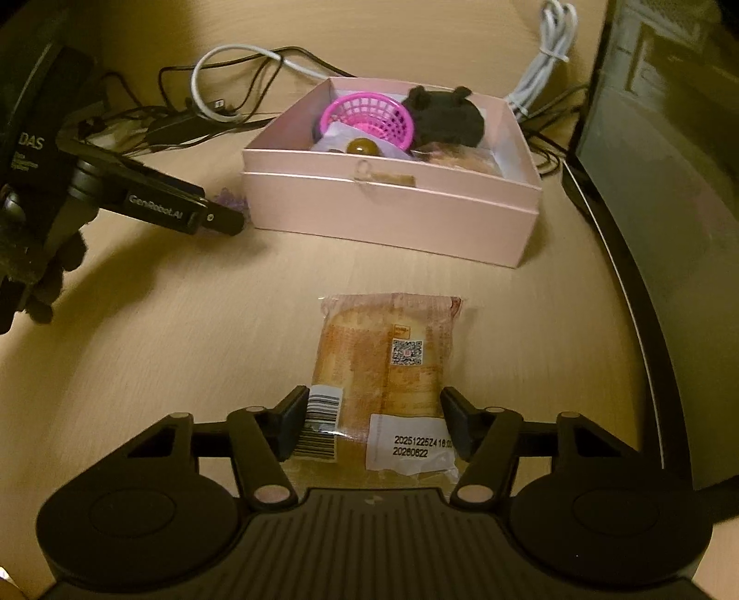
the pink basket at (369, 117) further than 20 cm from cam
yes

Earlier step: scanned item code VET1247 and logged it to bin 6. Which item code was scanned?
The scanned item code was VET1247.

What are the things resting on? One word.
Table

For point (351, 379) and point (615, 95), whose distance to the camera is larger?
Point (615, 95) is the farther one.

I'm trying to figure out if the wrapped bread packet at (385, 378) or the pink box at (393, 213) is closer to the camera. Which?
The wrapped bread packet is in front.

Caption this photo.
Gripper holding a wrapped packet near a pink box

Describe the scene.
A black gripper holds a clear-wrapped, golden-brown packet on a light wood-look surface. Behind it is an open pale pink box with a bright pink basket and other small items inside. Another black gripper reaches in from the left, and cables lie along the back.

